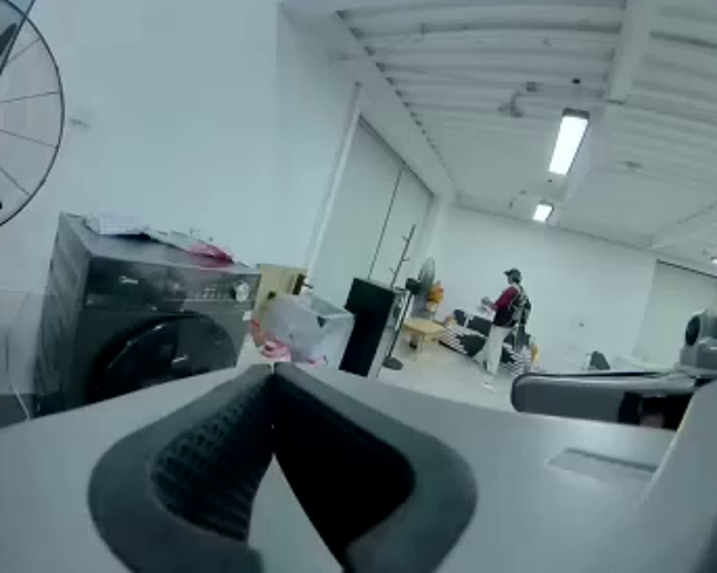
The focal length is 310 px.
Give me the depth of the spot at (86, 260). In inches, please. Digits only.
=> 21
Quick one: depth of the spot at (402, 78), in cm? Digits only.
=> 254
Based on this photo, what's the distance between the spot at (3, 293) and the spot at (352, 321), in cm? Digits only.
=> 214
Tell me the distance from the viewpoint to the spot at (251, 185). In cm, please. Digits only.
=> 177
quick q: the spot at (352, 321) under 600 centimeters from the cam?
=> Yes.
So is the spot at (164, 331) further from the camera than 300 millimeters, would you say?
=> Yes.
